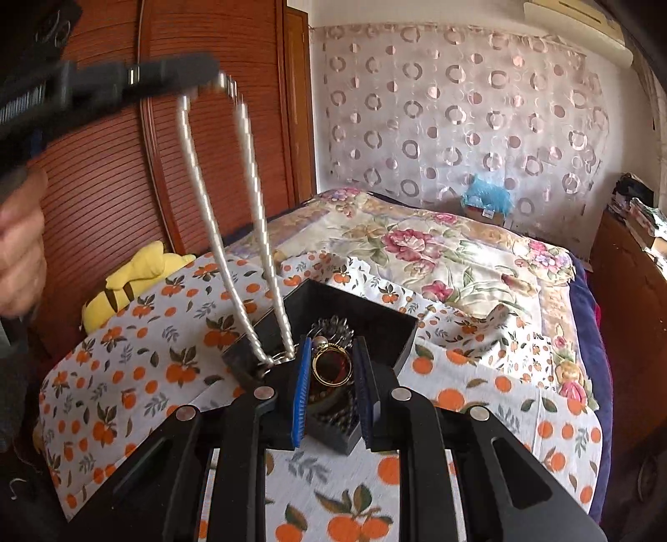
1. Can you tell me which is farther away, pixel (x=236, y=227) or pixel (x=416, y=353)?
Pixel (x=236, y=227) is further away.
2. Work out whether pixel (x=231, y=176) or pixel (x=158, y=355) is the more distant one.
Pixel (x=231, y=176), by depth.
3. For this image, determine the depth of pixel (x=394, y=174).
About 1.91m from the camera.
4. I want to know how far pixel (x=124, y=382) is from the camera.
Close to 0.22m.
5. Where along the depth axis is pixel (x=356, y=315), counting from the camera?
I'd say 0.26m.
